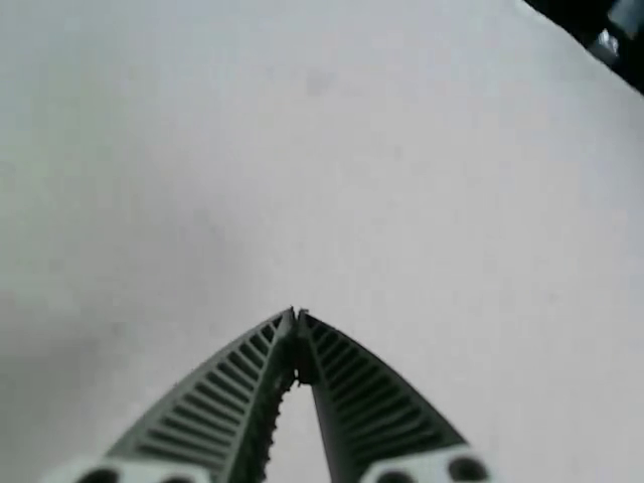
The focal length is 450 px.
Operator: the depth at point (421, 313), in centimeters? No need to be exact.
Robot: Roughly 20 cm.
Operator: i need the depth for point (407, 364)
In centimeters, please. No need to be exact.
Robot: 19 cm from the camera.
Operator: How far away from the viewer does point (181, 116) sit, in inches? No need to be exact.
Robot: 8 in.
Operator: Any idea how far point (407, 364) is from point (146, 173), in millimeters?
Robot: The distance is about 135 mm.
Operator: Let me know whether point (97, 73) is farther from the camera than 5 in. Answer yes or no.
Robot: yes
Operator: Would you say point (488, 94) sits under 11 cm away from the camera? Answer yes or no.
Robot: no
